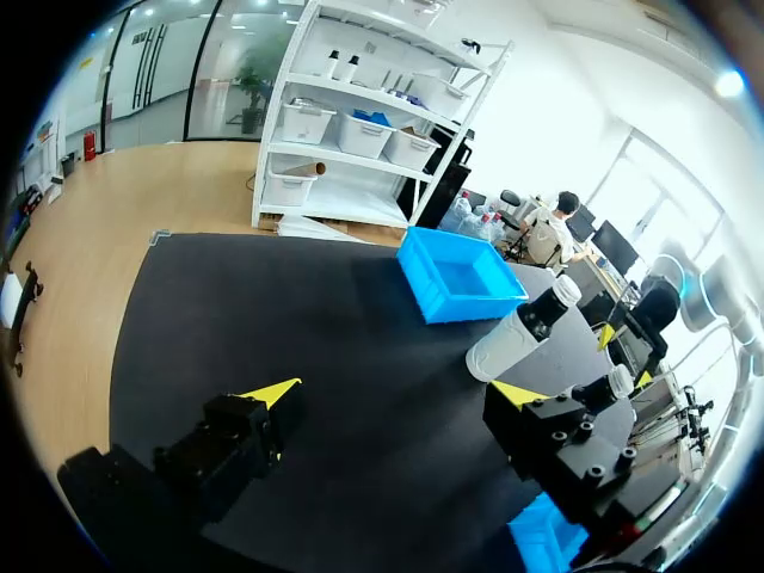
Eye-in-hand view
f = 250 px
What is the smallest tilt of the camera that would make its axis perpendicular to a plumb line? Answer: 42°
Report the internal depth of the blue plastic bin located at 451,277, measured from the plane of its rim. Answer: 6.7 cm
